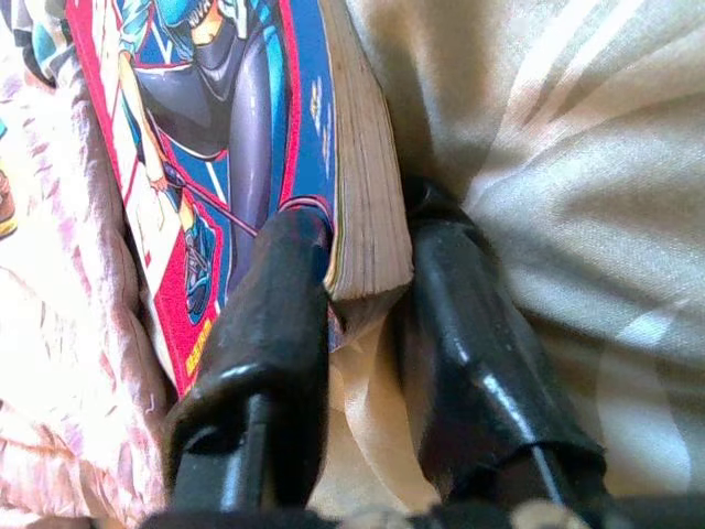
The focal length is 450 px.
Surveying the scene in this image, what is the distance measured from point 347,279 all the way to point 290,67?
57 mm

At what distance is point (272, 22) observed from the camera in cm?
9.6

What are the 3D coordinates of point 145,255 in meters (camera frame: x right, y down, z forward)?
(-0.089, -0.003, 0.189)

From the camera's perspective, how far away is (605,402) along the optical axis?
76mm

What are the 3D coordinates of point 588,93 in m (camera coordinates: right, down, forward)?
(0.036, -0.025, 0.064)

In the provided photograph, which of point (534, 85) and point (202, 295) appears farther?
point (202, 295)

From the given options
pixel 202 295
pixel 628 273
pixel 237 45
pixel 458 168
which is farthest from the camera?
pixel 202 295

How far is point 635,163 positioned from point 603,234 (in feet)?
0.037

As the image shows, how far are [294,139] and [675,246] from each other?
0.072 metres

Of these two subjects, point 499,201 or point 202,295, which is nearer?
point 499,201

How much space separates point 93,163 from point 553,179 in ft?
0.709

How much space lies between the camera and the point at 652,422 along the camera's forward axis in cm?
7.2

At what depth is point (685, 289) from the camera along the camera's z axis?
0.063 metres

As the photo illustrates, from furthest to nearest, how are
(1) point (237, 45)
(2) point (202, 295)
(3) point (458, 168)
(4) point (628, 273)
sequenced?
1. (2) point (202, 295)
2. (1) point (237, 45)
3. (3) point (458, 168)
4. (4) point (628, 273)

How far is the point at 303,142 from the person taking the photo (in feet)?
0.301

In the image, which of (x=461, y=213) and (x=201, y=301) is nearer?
(x=461, y=213)

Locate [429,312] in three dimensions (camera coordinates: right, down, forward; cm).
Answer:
(1.1, 0.7, 6.0)

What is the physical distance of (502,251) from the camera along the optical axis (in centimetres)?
8.1

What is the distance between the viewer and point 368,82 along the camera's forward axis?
0.294 feet

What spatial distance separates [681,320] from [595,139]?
0.030 meters

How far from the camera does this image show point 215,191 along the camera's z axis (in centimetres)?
13.1

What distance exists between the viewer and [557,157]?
7.0cm
